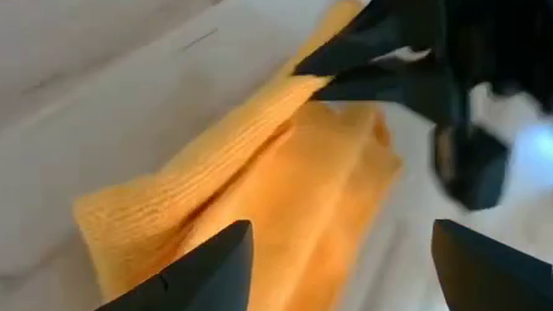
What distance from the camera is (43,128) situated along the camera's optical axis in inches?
6.53

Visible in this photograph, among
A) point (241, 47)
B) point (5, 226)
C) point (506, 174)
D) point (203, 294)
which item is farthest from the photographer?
point (241, 47)

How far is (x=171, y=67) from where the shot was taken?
0.209 m

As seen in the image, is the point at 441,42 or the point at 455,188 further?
the point at 455,188

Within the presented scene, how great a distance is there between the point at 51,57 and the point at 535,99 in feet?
0.698

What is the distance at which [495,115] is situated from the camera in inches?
16.49

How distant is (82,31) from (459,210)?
28.3cm

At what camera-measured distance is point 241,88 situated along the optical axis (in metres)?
0.230

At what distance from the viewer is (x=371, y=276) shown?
0.234 m

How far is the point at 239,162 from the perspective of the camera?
0.551ft

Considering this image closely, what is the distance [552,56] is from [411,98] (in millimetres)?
63

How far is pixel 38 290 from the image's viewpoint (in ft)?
0.476

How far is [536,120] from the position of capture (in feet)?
1.598

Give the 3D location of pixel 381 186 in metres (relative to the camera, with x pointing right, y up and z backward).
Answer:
(0.069, -0.020, -0.257)

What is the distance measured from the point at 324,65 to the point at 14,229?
141 mm

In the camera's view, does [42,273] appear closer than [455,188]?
Yes

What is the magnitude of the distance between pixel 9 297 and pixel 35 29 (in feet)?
0.352

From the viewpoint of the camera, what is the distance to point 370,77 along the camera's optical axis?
195mm

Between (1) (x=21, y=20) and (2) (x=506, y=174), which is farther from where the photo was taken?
(2) (x=506, y=174)

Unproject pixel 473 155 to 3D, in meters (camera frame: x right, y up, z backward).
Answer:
(0.106, 0.000, -0.208)

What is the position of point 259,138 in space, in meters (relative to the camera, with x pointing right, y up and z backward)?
(-0.007, 0.007, -0.174)

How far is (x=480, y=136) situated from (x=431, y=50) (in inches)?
2.21

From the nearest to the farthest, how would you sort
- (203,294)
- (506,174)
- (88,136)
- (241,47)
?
1. (203,294)
2. (88,136)
3. (506,174)
4. (241,47)
